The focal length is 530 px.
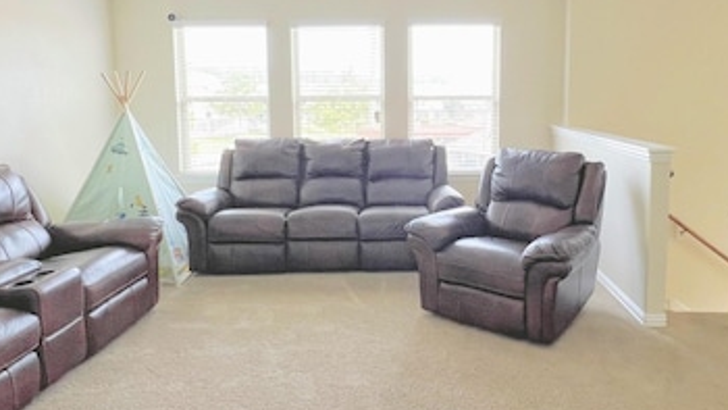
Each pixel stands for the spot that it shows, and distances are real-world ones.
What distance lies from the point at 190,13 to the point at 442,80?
268cm

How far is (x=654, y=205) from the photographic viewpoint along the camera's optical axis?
3.07 m

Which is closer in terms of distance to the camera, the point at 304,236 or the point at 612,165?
the point at 612,165

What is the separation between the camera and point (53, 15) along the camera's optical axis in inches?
185

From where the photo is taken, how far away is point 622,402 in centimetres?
245

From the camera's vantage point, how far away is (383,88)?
5.50 m

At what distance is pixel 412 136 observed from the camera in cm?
562

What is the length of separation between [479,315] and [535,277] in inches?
17.8

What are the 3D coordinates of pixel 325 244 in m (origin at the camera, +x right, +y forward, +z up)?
(-0.28, 4.36, -0.29)

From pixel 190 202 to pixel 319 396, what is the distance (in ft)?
7.55

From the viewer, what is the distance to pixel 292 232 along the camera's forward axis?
435 centimetres

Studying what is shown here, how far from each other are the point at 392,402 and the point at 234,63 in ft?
13.6

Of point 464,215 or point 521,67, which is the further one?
point 521,67

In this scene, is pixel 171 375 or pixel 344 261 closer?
pixel 171 375

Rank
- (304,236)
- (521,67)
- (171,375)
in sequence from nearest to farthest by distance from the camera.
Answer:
1. (171,375)
2. (304,236)
3. (521,67)

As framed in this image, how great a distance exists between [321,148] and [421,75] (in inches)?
55.9

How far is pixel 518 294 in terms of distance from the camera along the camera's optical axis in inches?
119

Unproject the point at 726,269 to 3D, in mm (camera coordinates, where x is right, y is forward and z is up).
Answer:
(3779, 5216, -669)

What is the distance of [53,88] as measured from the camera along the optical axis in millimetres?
4765

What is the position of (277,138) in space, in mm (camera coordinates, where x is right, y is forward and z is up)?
(-836, 5389, 688)

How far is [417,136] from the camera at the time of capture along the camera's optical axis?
5.62 meters

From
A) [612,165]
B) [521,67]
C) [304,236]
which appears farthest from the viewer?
[521,67]

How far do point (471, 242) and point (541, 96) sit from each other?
8.76 ft
